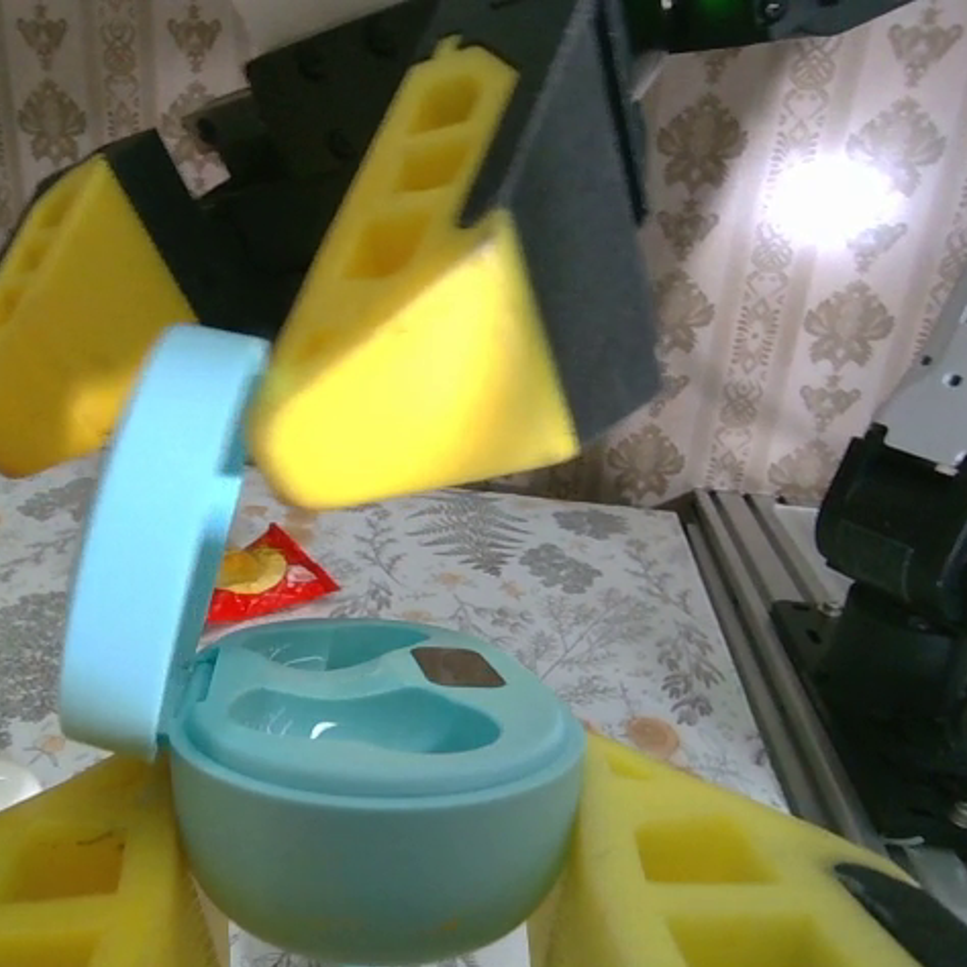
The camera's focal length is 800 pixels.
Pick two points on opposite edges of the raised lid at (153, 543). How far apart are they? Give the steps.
True size ≈ 4.2 cm
Edges: (99, 745), (212, 329)
Size in pixels = √((212 - 99)² + (745 - 329)²) = 431 px
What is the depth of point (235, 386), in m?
0.08
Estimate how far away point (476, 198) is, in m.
0.09
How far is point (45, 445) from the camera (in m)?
0.15
